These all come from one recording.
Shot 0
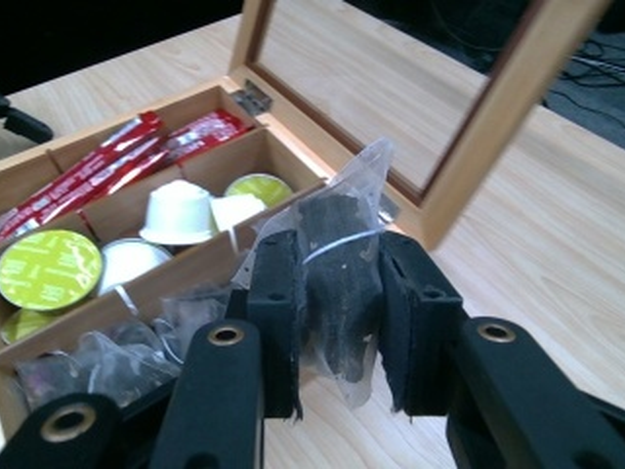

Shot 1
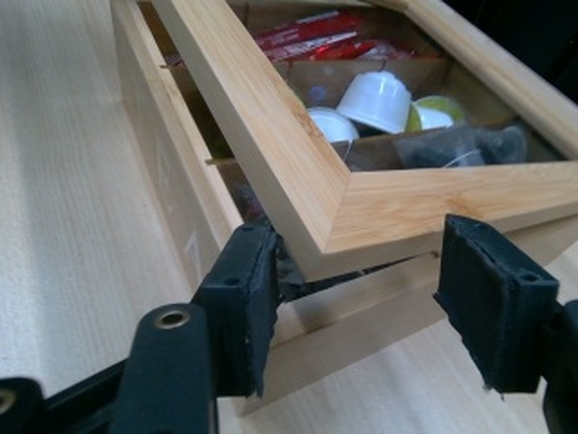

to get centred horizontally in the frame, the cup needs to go left.
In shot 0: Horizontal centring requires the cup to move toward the right.
